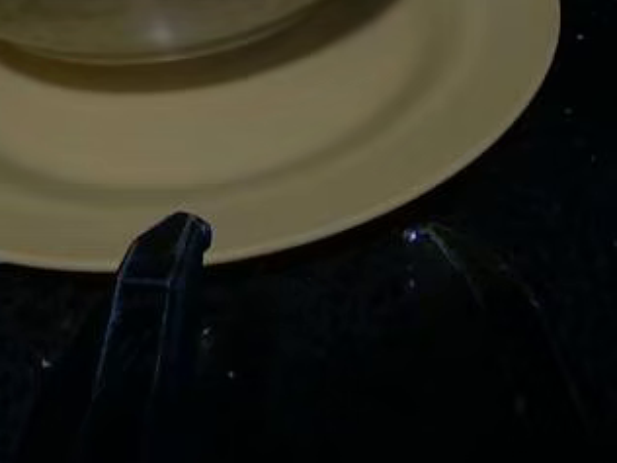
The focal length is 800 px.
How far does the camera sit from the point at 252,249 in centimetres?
16.7

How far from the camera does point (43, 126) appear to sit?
0.213 meters

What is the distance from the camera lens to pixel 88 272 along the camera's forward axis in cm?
18.2

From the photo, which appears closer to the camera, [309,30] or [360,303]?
[360,303]

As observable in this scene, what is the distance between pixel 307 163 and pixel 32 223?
66 mm

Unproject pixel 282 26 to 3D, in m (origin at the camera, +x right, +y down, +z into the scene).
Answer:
(-0.007, -0.055, 0.210)

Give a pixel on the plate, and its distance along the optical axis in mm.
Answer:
(268, 102), 216 mm

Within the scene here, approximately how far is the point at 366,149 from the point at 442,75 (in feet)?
0.121

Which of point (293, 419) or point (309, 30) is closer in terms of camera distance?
point (293, 419)

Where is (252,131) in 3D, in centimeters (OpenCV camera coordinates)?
(-1.5, -2.6, 20.8)

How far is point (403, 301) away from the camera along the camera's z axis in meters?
0.173

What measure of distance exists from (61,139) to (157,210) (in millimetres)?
45

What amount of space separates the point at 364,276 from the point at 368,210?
0.015 meters

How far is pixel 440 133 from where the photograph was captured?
19.3 centimetres

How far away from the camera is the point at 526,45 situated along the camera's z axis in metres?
0.210

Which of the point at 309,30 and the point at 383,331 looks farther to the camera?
the point at 309,30

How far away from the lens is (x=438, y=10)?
23.6cm

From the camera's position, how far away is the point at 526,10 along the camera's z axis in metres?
0.222
